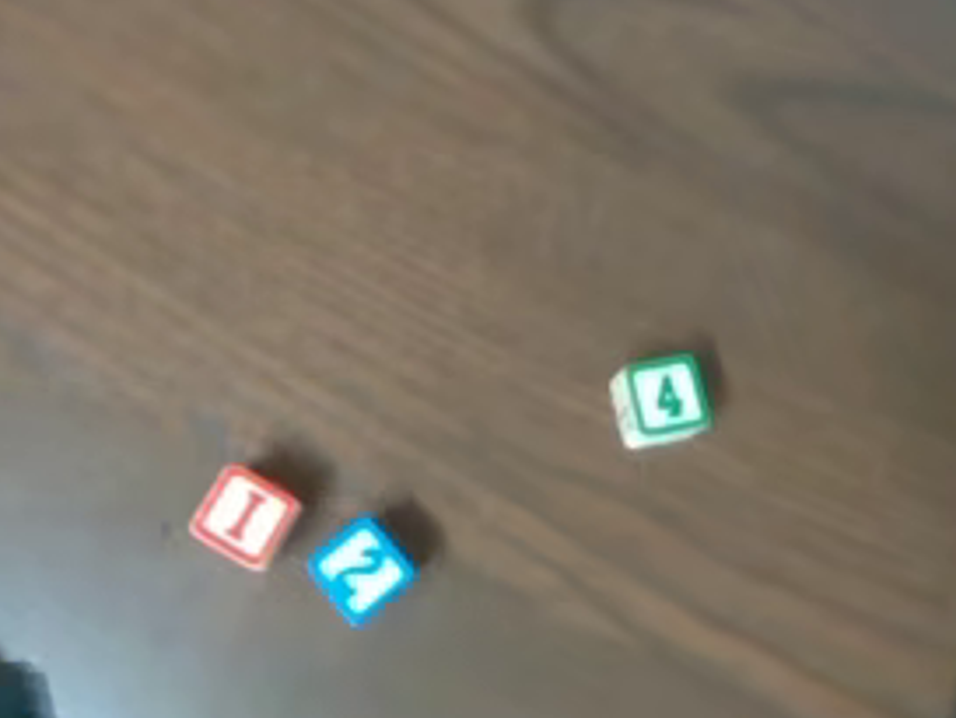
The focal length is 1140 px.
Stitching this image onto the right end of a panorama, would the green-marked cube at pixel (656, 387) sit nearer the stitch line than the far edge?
No.
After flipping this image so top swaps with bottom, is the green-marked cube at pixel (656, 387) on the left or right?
Right.
